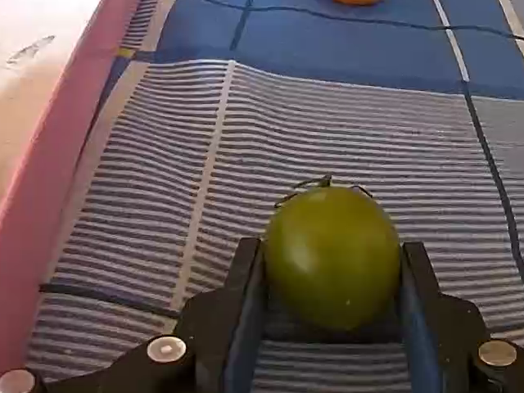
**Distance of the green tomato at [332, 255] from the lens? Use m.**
0.103m.

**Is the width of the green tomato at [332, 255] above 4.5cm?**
Nope.

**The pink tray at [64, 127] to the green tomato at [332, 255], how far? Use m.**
0.084m.

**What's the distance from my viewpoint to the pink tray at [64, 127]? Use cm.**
12.8cm.

